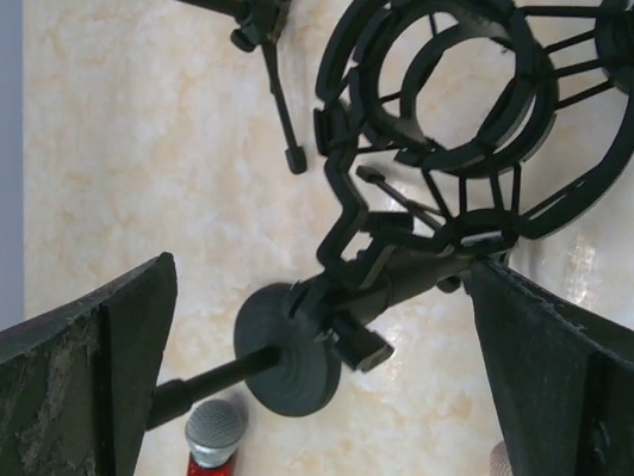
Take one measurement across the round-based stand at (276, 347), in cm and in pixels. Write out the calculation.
Real span ~ 10.6 cm
Opposite edges: (245, 302), (318, 409)
Span in pixels = sqrt((318 - 245)**2 + (409 - 302)**2) = 130 px
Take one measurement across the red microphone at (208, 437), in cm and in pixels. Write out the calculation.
Real span ~ 4.6 cm
Opposite edges: (186, 437), (240, 437)
Span in pixels = 240 - 186 = 54 px
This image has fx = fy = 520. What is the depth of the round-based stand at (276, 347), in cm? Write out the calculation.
Depth = focal length * real span / span in pixels = 520 * 10.6 / 130 = 42.4 cm
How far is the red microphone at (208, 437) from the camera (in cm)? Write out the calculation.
Depth = focal length * real span / span in pixels = 520 * 4.6 / 54 = 44.3 cm
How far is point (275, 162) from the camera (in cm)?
43.5
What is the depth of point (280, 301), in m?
0.419
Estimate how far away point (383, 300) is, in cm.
18.8
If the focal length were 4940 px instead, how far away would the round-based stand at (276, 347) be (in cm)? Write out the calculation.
Depth = focal length * real span / span in pixels = 4940 * 10.6 / 130 = 402.8 cm
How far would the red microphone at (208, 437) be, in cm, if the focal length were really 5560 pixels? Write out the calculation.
Depth = focal length * real span / span in pixels = 5560 * 4.6 / 54 = 473.6 cm
